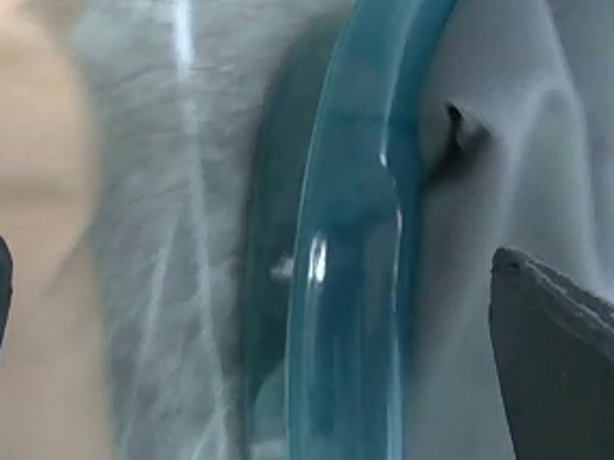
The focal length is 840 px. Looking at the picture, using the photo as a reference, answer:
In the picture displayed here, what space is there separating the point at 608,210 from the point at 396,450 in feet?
0.225

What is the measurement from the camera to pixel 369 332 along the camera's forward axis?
18.2cm

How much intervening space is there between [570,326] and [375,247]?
0.247 feet

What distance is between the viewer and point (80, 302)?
0.224 m

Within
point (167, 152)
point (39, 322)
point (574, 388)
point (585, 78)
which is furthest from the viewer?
point (167, 152)

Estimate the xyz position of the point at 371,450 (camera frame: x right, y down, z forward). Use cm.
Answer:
(1.4, 4.7, 18.3)

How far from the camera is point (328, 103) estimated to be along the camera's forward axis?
0.624 feet

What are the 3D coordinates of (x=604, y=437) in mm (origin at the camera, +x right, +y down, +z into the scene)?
(34, 24, 99)

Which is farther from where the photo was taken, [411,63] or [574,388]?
[411,63]

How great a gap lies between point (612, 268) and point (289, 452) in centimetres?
8.1

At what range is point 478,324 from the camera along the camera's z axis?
17.2 centimetres

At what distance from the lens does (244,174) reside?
0.259 metres

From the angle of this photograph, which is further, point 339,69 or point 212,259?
point 212,259

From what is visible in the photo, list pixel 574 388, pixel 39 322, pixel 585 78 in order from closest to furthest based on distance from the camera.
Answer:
pixel 574 388, pixel 585 78, pixel 39 322

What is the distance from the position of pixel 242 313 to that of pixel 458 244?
10.7 centimetres

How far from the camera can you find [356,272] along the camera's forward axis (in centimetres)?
18.4

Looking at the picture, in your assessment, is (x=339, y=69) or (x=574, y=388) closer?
(x=574, y=388)

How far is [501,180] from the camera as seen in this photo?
166 mm

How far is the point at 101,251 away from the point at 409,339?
9.1 cm

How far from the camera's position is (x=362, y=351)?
18.3 cm

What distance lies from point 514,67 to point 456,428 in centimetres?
7.7

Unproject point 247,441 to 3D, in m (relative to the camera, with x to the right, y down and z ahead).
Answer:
(-0.019, 0.065, 0.264)

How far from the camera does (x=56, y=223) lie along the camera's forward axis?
0.713 feet
